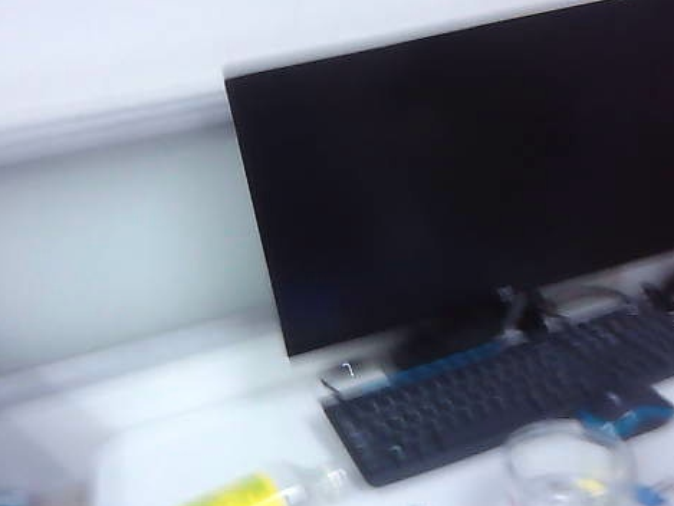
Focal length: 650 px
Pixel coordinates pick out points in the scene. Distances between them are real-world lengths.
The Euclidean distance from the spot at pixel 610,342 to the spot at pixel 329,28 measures 49.3 cm.
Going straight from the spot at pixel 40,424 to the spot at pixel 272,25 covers 53.7 cm.
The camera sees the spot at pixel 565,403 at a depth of 67.5 cm.
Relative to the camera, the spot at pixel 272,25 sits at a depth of 75.8 cm.
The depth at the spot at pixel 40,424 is 75.9 cm.
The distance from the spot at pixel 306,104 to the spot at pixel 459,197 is 20.4 cm.
